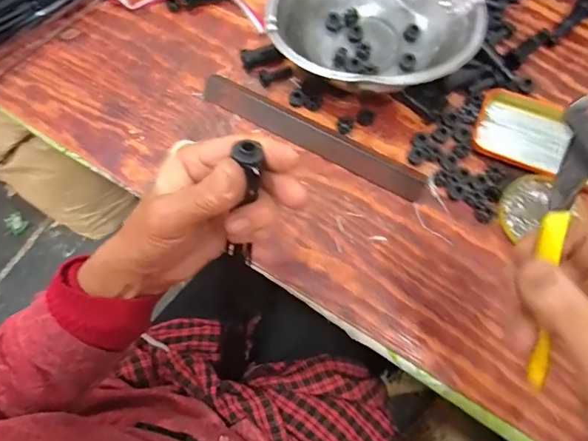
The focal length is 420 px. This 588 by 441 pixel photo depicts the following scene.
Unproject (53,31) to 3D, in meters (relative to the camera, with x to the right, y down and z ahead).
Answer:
(-0.295, -0.232, 0.522)

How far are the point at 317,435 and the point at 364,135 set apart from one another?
13.59 inches

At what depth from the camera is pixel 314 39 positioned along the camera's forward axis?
49.4 centimetres

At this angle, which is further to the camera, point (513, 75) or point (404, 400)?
point (404, 400)

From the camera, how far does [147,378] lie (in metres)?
0.507

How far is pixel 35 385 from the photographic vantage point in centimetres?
31.4

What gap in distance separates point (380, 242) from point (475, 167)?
0.430 feet

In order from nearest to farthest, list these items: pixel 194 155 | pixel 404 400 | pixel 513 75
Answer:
pixel 194 155, pixel 513 75, pixel 404 400

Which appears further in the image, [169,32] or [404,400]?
[404,400]

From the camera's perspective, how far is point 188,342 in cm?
57.7

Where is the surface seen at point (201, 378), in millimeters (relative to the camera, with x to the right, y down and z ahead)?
(-110, 189, 502)

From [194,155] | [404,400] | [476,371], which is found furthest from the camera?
[404,400]

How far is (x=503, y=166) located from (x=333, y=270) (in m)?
0.212

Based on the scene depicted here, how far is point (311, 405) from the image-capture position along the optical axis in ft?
1.627

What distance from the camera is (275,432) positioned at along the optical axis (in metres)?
0.482

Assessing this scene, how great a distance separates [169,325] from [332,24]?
438 mm

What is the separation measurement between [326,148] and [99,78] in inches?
11.10

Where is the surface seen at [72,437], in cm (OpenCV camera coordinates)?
(-14.5, 14.3, 27.6)

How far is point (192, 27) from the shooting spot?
0.519 metres

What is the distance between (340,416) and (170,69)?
1.516 ft

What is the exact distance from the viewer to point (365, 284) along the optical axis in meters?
0.427

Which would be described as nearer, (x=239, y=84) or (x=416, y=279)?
(x=416, y=279)

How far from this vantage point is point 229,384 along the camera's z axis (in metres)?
0.508
